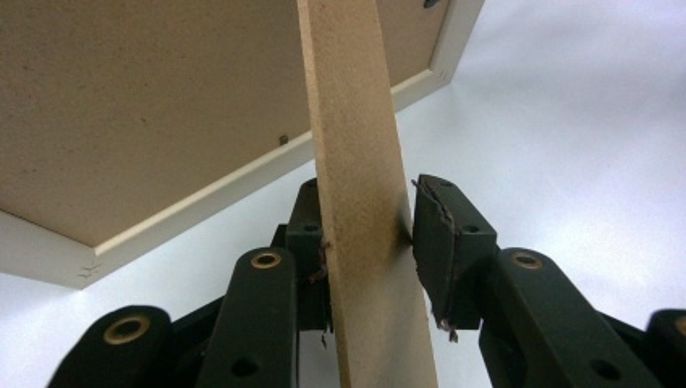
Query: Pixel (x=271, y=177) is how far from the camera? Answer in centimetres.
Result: The depth is 20.4 cm.
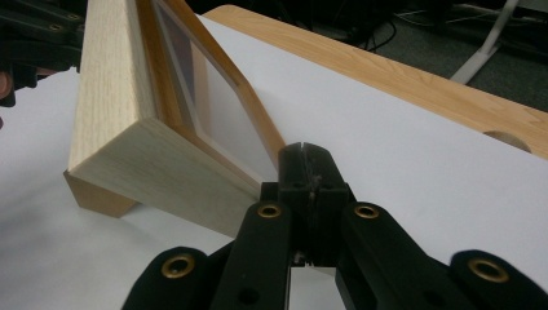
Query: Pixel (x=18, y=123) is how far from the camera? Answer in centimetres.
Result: The depth is 35.8 cm.
